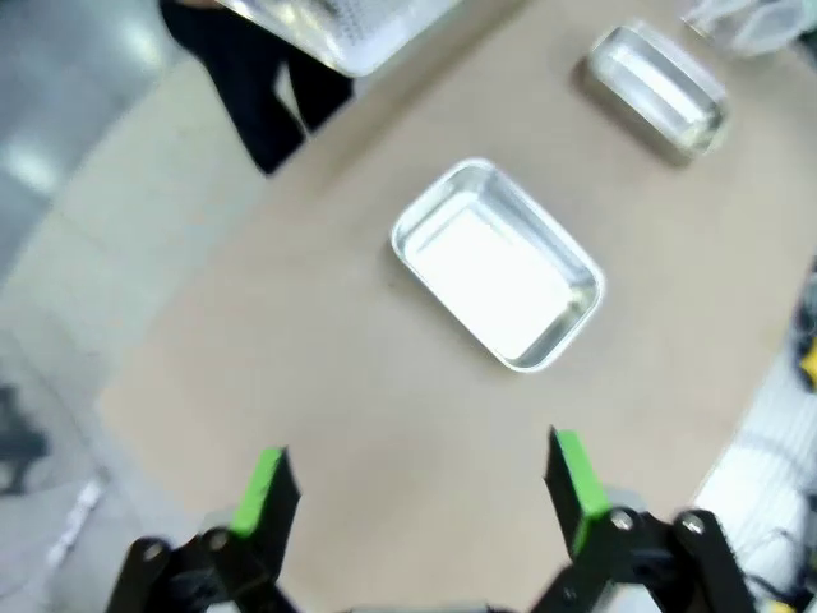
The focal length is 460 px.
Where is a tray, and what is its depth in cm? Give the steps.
Pixel: (498, 261)
Edge pixels: (426, 189), (573, 337)
Apparent size = sqrt((573 - 426)^2 + (337 - 189)^2) = 209 px
Physical size ≈ 19.5 cm
Depth = focal length * physical size / apparent size = 460 * 19.5 / 209 = 42.9 cm
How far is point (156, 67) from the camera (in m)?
1.449
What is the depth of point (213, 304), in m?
0.446
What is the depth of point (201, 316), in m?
0.444
